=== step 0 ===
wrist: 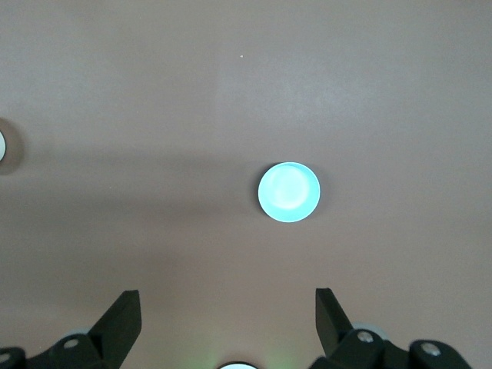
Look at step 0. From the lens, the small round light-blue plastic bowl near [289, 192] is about 609 millimeters away.
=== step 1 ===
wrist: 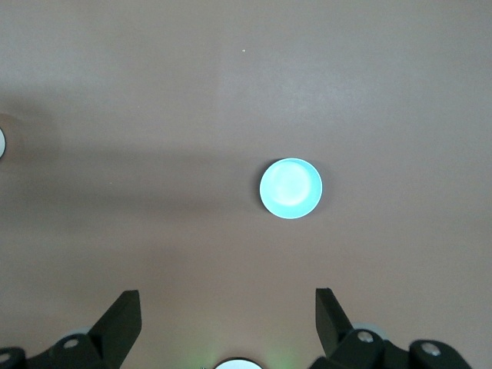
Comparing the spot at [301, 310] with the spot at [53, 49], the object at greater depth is the spot at [301, 310].
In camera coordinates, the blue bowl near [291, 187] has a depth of 604 millimeters.
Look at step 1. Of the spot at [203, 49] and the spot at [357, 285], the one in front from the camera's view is the spot at [203, 49].
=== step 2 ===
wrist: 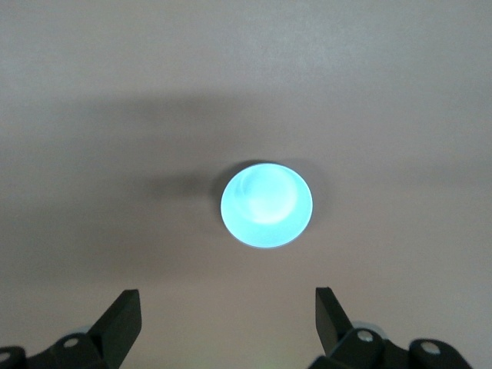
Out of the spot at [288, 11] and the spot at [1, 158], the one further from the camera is the spot at [1, 158].
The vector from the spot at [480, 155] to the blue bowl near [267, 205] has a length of 300 millimeters.
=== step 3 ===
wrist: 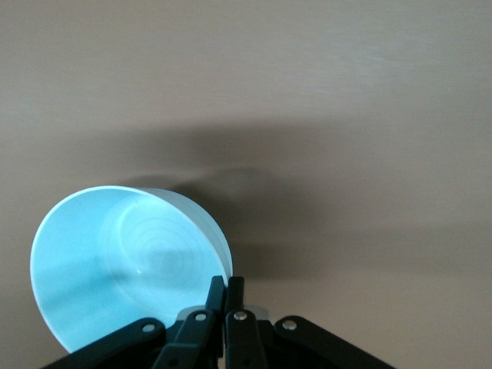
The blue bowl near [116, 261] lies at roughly 200 millimeters from the camera.
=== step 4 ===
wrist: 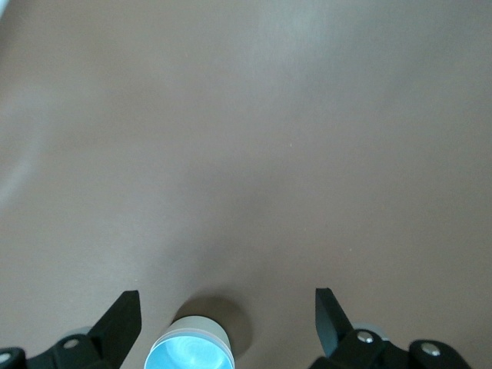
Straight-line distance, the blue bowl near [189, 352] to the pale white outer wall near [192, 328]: 59 millimeters.
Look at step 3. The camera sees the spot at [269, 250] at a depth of 202 millimeters.
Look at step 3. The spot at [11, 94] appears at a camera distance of 195 millimeters.
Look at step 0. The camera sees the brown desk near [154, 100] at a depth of 577 millimeters.
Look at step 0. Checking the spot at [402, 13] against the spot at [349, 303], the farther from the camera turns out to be the spot at [349, 303].
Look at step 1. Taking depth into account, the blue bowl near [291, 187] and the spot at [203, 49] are 313 millimeters apart.
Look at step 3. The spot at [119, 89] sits 186 millimeters from the camera.
